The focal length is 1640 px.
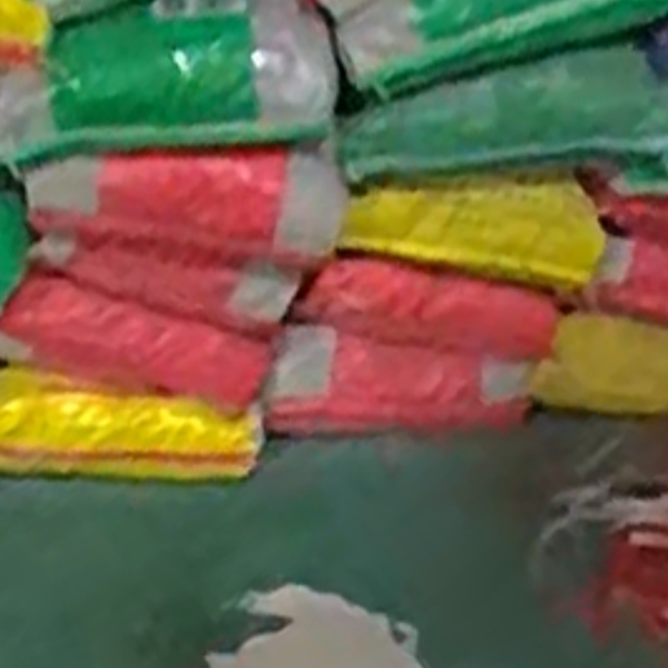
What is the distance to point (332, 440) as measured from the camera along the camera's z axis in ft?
7.174

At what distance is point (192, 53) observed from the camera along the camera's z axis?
5.536ft

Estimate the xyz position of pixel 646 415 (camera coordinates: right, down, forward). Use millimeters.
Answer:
(422, 110, 2224)

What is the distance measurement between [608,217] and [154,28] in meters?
0.595

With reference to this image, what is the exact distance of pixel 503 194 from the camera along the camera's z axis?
1912mm

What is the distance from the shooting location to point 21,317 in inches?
76.99

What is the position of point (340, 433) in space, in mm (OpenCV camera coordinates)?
(8, 132, 2172)

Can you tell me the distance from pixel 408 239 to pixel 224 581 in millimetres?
657

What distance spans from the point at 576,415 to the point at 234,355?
505 millimetres

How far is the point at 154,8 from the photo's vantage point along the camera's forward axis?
5.479 ft

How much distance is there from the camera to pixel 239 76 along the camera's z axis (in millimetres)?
1728

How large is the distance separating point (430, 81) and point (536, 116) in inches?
5.28

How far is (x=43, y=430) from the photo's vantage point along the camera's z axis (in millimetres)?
2087

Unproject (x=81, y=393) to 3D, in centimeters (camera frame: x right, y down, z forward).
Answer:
(-31.6, 7.4, 203.7)

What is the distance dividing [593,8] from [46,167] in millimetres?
606

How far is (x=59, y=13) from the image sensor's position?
1630 mm

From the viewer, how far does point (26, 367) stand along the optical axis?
2.019 metres

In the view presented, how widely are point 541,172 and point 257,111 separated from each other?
13.98 inches
